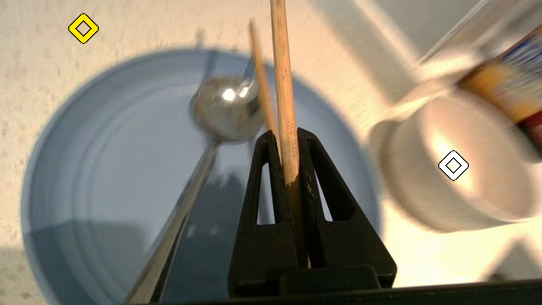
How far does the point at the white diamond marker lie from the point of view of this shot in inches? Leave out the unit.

10.1

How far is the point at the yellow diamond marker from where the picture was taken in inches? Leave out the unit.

8.2

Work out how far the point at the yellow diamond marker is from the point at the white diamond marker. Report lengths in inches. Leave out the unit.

13.2

